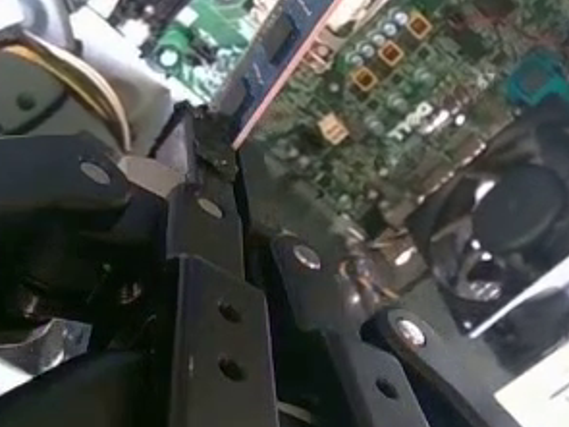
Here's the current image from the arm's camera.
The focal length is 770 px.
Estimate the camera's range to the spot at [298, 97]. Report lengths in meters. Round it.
0.40 meters
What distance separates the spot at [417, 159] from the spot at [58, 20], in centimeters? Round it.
21 centimeters
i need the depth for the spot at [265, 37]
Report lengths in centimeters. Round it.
17 centimeters
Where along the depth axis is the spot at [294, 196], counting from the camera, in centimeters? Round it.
44 centimeters
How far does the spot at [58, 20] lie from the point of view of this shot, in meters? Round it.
0.37 meters
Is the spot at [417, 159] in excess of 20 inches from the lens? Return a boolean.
false
